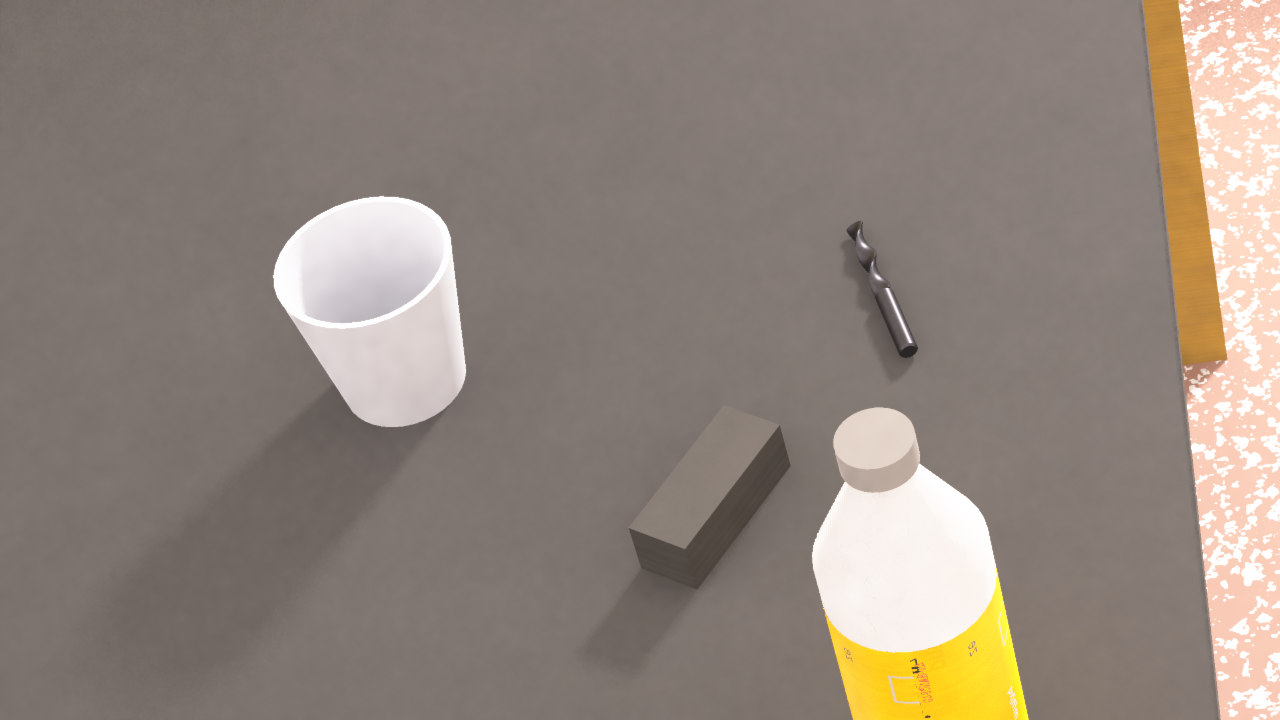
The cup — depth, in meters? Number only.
1.75
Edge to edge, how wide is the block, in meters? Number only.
0.04
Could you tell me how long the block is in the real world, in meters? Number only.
0.08
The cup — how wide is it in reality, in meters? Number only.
0.07
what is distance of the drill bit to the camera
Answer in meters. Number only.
1.72
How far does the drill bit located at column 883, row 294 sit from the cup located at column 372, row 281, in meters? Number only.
0.23
